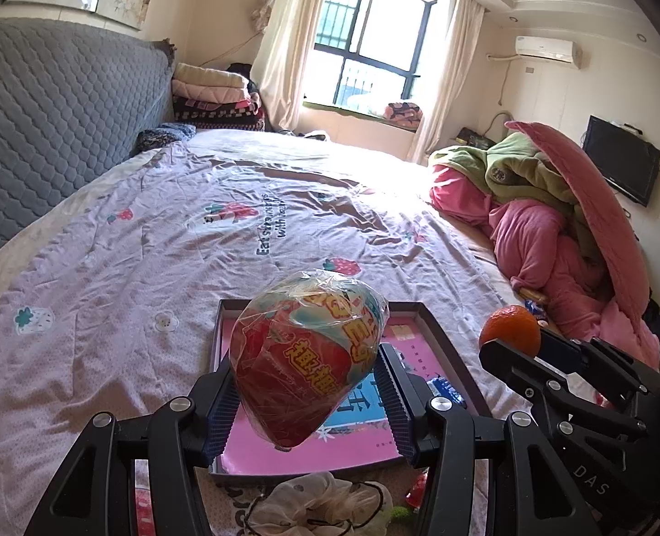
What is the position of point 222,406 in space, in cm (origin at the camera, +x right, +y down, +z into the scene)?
(-3.5, 4.5, 7.9)

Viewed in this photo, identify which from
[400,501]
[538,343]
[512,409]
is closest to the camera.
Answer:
[538,343]

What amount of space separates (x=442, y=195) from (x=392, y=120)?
216.8cm

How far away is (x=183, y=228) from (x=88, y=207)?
0.288 metres

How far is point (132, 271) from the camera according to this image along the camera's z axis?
35.7cm

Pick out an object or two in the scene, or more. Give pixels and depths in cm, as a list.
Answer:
- plastic-wrapped toy egg [304,355]: 8.3 cm
- shallow dark-rimmed box [437,328]: 38.8 cm
- bed [136,247]: 40.6 cm
- cream scrunchie [314,511]: 15.6 cm

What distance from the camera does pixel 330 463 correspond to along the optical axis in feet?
0.726

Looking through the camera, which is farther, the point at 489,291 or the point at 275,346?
the point at 489,291

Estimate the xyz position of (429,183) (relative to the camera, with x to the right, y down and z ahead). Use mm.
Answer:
(392, -331, 1018)

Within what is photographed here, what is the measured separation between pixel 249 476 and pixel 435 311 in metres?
0.396

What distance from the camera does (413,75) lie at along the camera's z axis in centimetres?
291.8

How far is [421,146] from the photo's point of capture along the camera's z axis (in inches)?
107.30

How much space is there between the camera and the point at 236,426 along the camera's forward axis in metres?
0.234

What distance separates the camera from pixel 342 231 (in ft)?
2.060

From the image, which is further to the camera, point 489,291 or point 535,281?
point 535,281

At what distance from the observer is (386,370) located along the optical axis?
100 millimetres

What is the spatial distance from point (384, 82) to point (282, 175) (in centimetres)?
314.4

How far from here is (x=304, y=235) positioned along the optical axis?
0.574 metres
